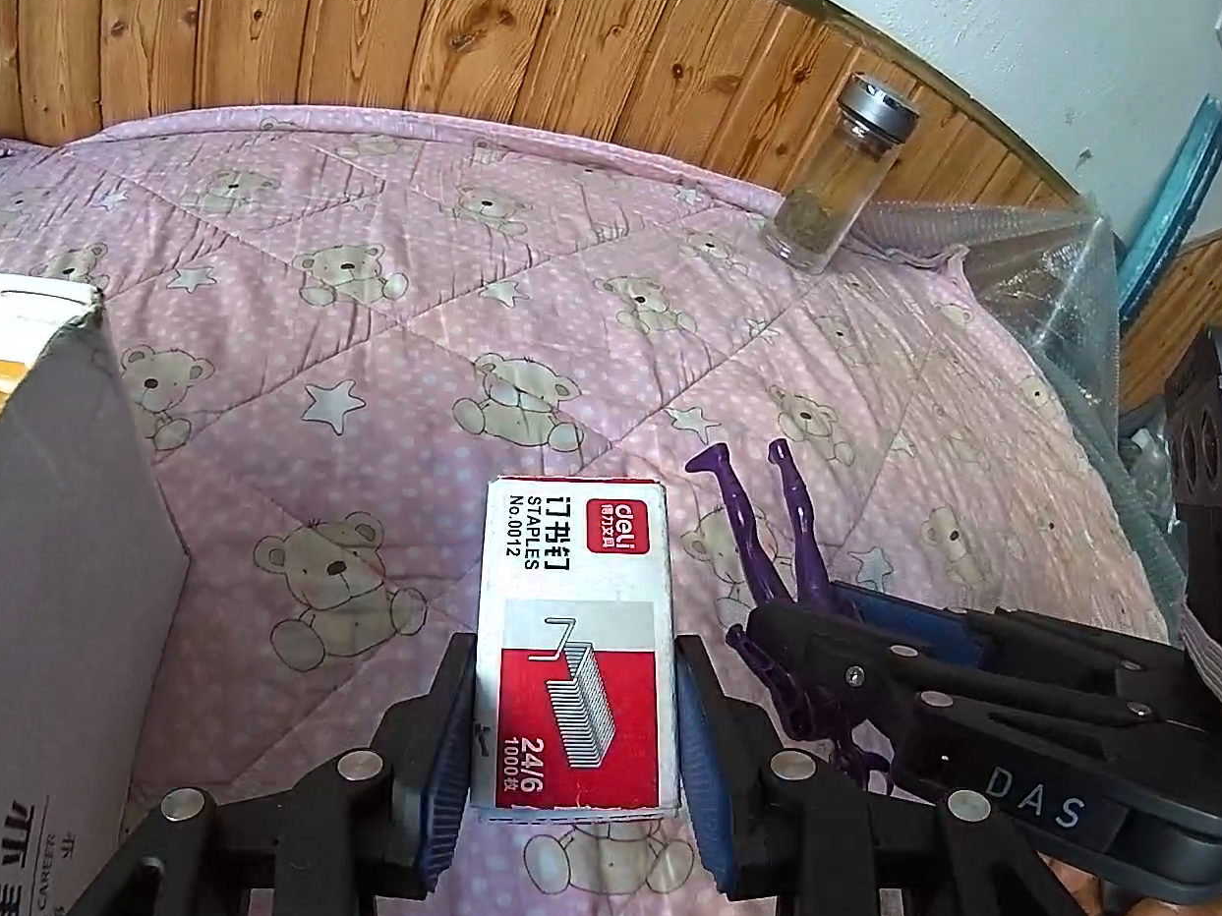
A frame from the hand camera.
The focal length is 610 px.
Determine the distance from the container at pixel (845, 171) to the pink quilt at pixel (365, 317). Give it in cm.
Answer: 40.4 cm.
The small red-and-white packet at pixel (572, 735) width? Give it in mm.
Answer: 36 mm.
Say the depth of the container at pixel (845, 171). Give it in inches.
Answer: 16.5 in.
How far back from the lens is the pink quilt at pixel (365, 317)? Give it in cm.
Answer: 28.2 cm.
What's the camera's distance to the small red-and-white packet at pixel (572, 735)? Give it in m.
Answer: 0.101 m.
